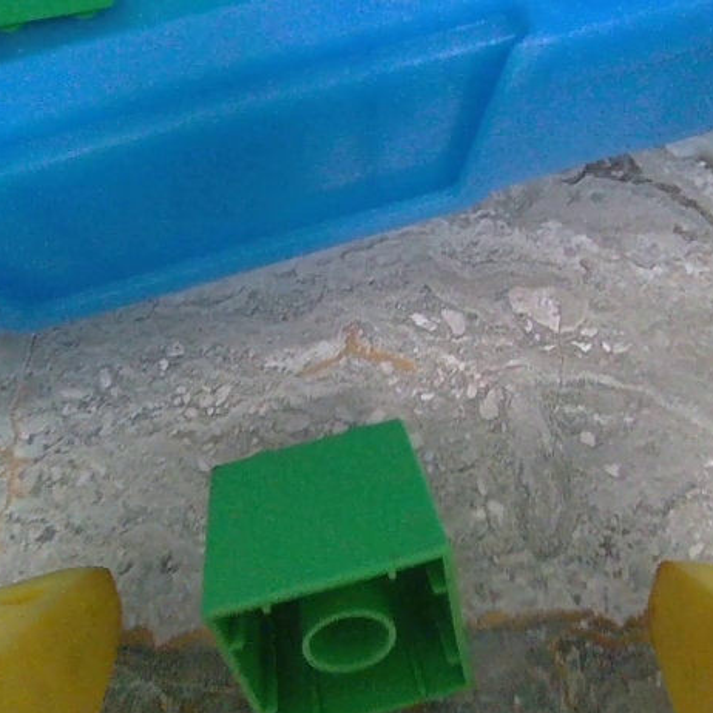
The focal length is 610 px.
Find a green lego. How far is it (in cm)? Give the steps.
Pixel: (335, 573)
Endpoints: (202, 616), (449, 550)
Size in the image = √((449 - 202)² + (616 - 550)²) = 256 px
Real size ≈ 3.1 cm
Depth = focal length × real size / size in the image = 610 × 3.1 / 256 = 7.4 cm
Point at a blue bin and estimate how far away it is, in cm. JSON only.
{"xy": [256, 139], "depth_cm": 7.1}
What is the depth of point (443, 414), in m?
0.109
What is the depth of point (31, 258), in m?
0.080
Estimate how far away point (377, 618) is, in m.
0.081
